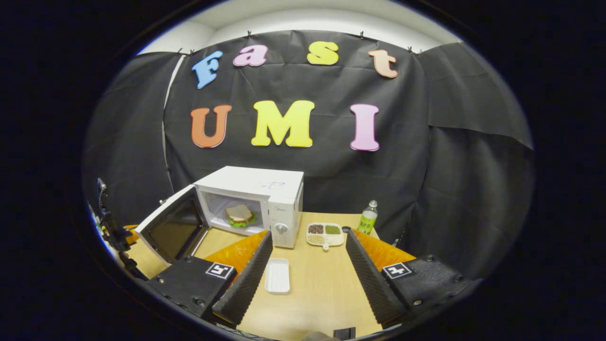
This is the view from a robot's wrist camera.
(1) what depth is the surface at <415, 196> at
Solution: 77.3 cm or so.
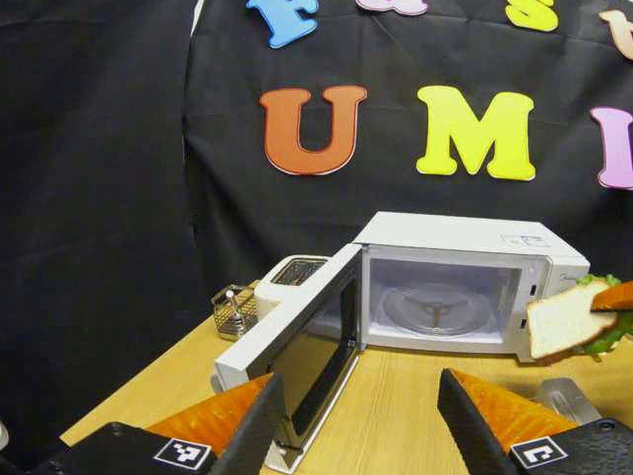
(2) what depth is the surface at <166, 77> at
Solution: 73.1 cm or so.
